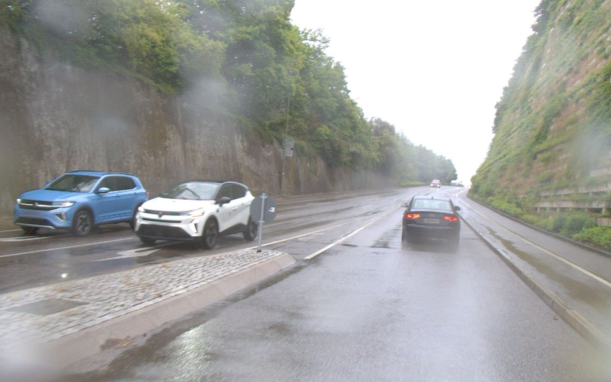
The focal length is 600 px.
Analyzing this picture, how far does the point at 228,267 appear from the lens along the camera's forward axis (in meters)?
9.79

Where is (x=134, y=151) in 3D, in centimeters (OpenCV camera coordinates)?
(-685, -151, 2399)

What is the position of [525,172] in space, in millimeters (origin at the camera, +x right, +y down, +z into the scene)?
(14189, -1123, 38490)

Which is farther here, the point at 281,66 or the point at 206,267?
the point at 281,66

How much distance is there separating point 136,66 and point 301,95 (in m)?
23.2

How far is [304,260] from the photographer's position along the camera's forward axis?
1234 cm

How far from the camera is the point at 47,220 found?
48.3 ft

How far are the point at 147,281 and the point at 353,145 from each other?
56.0 metres

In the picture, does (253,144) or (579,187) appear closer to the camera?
(579,187)

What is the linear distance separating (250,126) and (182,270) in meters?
27.5

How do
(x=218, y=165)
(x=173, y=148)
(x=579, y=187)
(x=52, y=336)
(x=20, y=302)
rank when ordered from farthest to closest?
(x=218, y=165)
(x=173, y=148)
(x=579, y=187)
(x=20, y=302)
(x=52, y=336)

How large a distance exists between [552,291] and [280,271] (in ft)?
14.9

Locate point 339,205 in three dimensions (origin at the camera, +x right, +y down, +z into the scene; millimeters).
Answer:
(2039, 807, 35705)

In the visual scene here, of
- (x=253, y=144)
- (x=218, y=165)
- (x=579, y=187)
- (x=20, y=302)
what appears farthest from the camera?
(x=253, y=144)

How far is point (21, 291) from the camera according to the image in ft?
23.4

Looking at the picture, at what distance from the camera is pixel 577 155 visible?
26.5 meters

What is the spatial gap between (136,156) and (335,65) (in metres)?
34.8

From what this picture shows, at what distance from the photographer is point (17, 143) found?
59.0 ft

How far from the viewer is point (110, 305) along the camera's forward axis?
21.5 ft

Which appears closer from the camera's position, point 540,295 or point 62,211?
point 540,295

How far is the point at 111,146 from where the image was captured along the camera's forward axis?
73.4ft

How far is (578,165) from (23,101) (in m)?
21.7

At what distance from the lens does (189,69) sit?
29.3m
